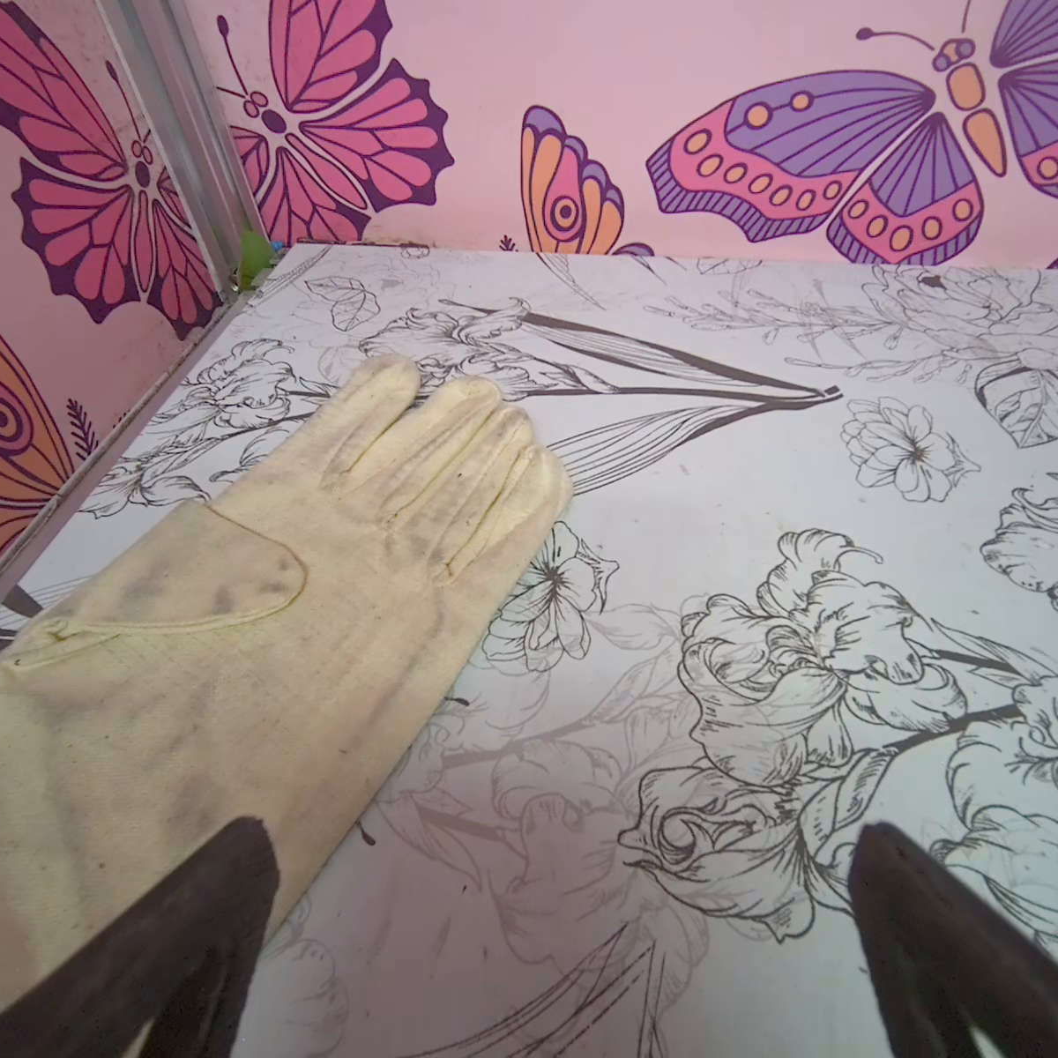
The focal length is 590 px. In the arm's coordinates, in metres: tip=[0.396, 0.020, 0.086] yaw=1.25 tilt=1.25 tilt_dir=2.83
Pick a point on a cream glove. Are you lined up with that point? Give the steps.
Cream glove: at (242, 670)
Spot straight below the gripper: (568, 958)
Error right in the image ≈ -0.106 m
Error up in the image ≈ 0.072 m
Image right, in the arm's axes = (cos(yaw), sin(yaw)) = (cos(1.25), sin(1.25)) = (0.315, 0.949)
Image up, in the arm's axes = (-sin(yaw), cos(yaw)) = (-0.949, 0.315)
Move = error right × image right + error up × image up = -0.106 × (0.315, 0.949) + 0.072 × (-0.949, 0.315) = (-0.102, -0.078) m
Goal = tip + move = (0.396, 0.020) + (-0.102, -0.078) = (0.294, -0.058) m
Distance to move = √((-0.102)² + (-0.078)²) = 0.128 m
Lined up (within 0.02 m)? 0.128 ≥ 0.02, so no
